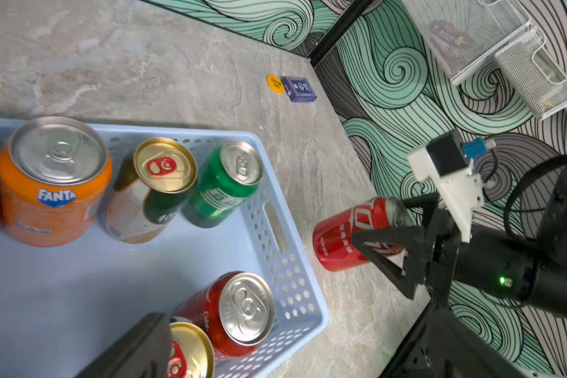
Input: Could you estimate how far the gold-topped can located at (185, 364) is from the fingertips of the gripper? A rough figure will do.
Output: Approx. 13 centimetres.
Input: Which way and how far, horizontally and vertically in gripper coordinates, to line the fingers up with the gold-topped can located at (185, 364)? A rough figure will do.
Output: Left: 7 centimetres, down: 10 centimetres.
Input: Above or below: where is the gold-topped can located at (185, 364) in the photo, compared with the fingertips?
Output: Below.
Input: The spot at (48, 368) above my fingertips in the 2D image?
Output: No.
